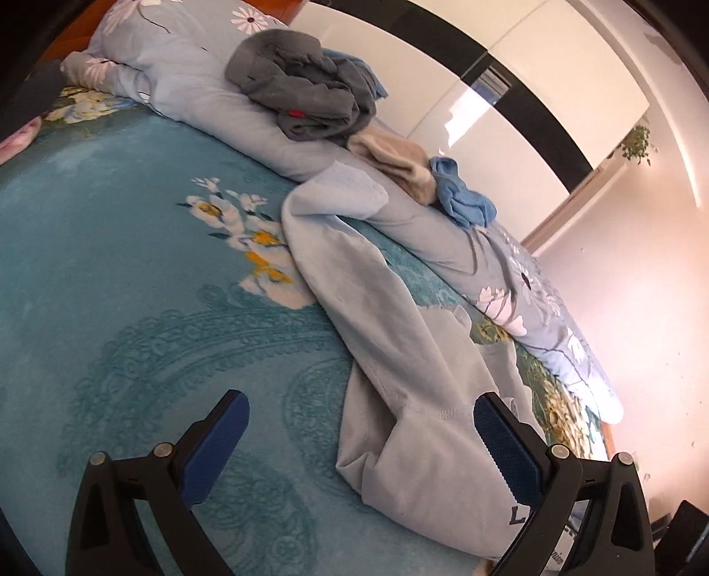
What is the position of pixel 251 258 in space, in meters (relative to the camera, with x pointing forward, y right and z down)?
(0.213, -0.090, -0.044)

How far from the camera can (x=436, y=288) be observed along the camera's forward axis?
1.193 feet

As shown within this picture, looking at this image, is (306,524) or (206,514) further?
(306,524)

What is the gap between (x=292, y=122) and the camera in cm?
30.9

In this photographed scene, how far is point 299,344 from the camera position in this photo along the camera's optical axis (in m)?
0.19

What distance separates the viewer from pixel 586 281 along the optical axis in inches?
81.43

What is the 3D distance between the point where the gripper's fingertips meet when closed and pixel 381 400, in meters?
0.07

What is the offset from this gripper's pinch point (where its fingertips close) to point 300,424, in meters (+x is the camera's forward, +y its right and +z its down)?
(0.021, -0.035, 0.033)

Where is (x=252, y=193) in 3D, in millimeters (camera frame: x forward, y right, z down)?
(268, -119, -133)

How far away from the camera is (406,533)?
131 mm

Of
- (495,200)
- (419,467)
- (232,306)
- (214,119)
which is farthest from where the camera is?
(495,200)

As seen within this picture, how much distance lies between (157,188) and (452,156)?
63.96 inches

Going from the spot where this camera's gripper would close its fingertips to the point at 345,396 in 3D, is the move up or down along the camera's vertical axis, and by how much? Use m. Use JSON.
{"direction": "down", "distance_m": 0.023}

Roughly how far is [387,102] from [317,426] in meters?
1.68

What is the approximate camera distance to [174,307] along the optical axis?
14.7 cm

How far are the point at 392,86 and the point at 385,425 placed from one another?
1.68 meters

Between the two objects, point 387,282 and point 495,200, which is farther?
point 495,200

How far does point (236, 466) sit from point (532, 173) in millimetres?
1916

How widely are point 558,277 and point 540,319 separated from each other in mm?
2824

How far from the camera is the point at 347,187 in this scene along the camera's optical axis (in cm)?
28.7

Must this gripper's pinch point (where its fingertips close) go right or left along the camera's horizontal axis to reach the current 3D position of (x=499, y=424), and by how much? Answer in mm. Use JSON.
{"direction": "right", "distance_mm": 50}

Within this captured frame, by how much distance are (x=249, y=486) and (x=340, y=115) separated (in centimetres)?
41.3

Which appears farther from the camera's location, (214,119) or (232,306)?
(214,119)

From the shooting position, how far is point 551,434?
12.40 inches

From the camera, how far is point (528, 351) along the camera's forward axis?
43.3cm

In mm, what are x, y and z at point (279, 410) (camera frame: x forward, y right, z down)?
(150, -47, 59)

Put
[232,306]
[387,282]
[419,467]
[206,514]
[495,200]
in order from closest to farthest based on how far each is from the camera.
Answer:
[206,514], [419,467], [232,306], [387,282], [495,200]
